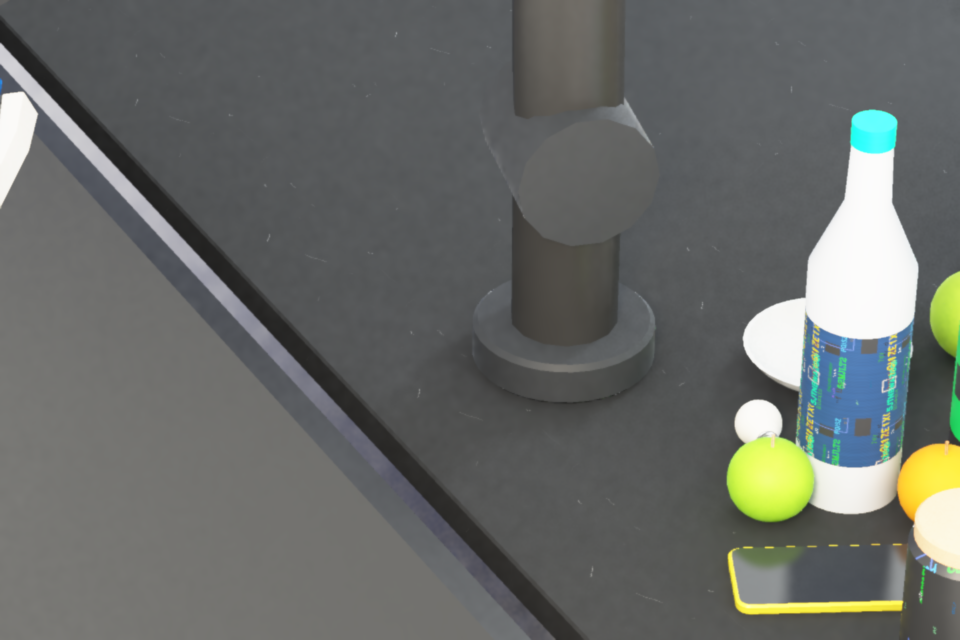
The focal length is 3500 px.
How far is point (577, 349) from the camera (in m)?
2.612
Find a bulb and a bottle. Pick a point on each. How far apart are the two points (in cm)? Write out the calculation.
Bulb: at (757, 421), depth ≈ 254.5 cm
Bottle: at (858, 334), depth ≈ 241.6 cm
Gap in the image plane ≈ 8.7 cm
Depth gap = 254.5 - 241.6 = 12.9 cm
Total distance = √(gap in the image plane² + depth gap²) = √(8.7² + 12.9²) = 15.6 cm
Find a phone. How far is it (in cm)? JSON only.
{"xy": [818, 578], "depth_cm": 242.2}
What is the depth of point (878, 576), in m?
2.425
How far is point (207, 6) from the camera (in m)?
3.136
